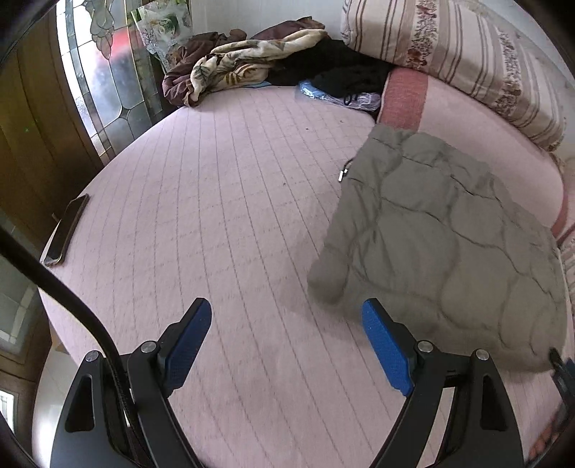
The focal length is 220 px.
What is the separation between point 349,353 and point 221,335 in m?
0.133

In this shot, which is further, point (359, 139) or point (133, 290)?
point (359, 139)

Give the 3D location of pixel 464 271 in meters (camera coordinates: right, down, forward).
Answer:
(0.173, 0.030, 0.163)

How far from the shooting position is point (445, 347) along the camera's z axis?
0.163 m

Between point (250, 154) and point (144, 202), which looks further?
point (250, 154)

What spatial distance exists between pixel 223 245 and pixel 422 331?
0.781 feet

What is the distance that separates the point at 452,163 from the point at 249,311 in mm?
339

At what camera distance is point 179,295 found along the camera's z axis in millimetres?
215

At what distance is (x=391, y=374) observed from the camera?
6.9cm

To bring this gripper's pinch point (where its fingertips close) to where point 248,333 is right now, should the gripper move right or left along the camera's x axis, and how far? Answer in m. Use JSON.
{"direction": "left", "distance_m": 0.038}

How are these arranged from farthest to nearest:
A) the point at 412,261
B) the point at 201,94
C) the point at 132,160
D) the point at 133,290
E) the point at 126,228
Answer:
the point at 201,94
the point at 132,160
the point at 126,228
the point at 133,290
the point at 412,261

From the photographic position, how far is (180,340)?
75 mm

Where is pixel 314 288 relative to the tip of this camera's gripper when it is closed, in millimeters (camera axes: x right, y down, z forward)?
(25, 8, 63)

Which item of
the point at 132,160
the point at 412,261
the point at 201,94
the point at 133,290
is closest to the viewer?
the point at 412,261

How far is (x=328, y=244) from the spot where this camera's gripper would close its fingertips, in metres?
0.083

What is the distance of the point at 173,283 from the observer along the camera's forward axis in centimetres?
22.1

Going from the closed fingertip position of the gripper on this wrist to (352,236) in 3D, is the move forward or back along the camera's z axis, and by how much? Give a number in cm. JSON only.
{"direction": "forward", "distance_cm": 6.6}

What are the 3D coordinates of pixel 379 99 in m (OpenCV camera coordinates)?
(0.262, -0.401, 0.492)

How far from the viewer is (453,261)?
0.561 feet

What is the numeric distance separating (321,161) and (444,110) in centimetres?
38.9

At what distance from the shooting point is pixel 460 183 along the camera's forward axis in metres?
0.227

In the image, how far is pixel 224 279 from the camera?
0.232 m

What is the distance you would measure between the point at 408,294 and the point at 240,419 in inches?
7.69

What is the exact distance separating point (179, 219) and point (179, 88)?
454 mm

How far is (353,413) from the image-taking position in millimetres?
161

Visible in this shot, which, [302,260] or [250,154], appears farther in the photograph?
[250,154]

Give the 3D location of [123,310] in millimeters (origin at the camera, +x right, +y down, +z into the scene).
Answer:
(-190, 81, 193)
